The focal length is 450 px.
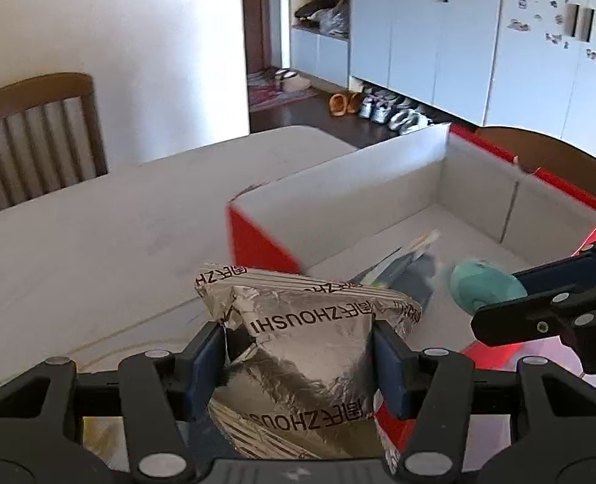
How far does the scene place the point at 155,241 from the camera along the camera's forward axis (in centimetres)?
48.8

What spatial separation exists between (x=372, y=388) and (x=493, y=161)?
14.99 inches

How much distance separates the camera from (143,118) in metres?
1.27

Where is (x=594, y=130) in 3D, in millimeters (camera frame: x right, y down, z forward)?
(1263, -459, 1591)

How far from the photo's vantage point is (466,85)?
80.74 inches

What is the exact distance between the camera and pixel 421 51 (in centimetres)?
217.6

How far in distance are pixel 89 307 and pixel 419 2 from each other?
2.24m

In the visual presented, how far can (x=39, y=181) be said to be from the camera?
1094 mm

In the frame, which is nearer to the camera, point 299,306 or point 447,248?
point 299,306

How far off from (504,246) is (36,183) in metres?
1.14

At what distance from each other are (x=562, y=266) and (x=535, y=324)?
0.05 m

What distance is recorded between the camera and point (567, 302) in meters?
0.14

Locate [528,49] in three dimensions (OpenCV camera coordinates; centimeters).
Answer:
(101.8, -83.9, 168.4)

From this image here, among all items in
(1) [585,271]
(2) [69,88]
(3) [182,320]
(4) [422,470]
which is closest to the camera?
(4) [422,470]

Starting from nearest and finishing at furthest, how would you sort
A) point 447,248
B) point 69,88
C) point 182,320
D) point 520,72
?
point 182,320 < point 447,248 < point 69,88 < point 520,72

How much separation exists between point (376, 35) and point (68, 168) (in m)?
1.92

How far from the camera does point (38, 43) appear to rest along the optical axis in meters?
0.96

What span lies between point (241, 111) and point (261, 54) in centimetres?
191.6

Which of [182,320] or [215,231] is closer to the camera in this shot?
[182,320]

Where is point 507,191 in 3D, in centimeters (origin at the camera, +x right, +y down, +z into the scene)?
(22.1, -5.2, 44.2)

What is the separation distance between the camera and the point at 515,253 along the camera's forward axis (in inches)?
18.20

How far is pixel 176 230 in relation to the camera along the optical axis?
0.50 meters

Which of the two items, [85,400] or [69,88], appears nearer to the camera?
[85,400]
